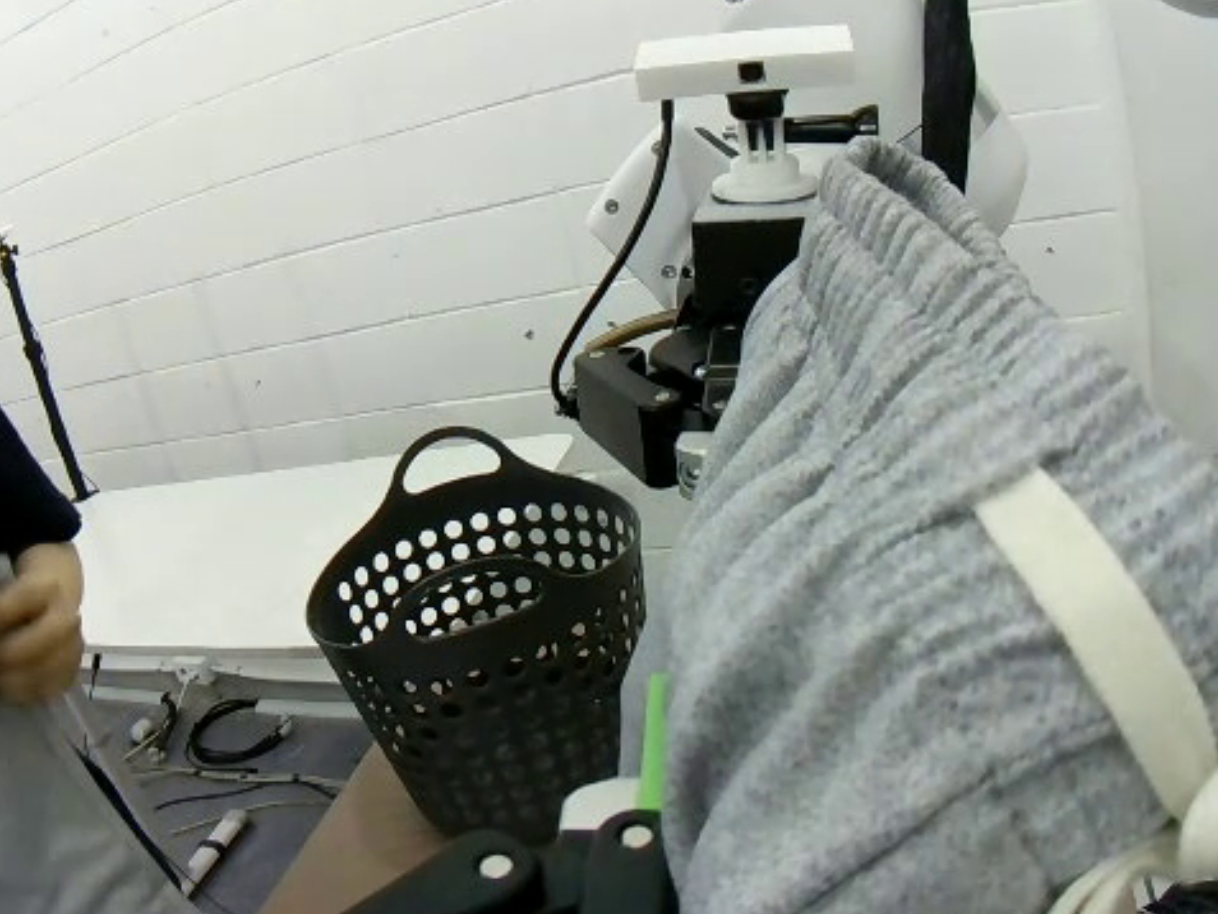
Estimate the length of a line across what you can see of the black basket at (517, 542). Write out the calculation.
Real span ≈ 25.7 cm
Opposite edges: (411, 795), (558, 475)
Span in pixels = √((558 − 411)² + (795 − 475)²) = 352 px
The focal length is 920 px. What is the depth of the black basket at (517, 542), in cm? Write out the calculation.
Depth = focal length × real span / span in pixels = 920 × 25.7 / 352 = 67.2 cm
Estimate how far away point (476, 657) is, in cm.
53.5
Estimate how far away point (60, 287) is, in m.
2.01
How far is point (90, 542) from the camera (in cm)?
138.8
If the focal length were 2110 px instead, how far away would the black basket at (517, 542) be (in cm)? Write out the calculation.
Depth = focal length × real span / span in pixels = 2110 × 25.7 / 352 = 154.1 cm
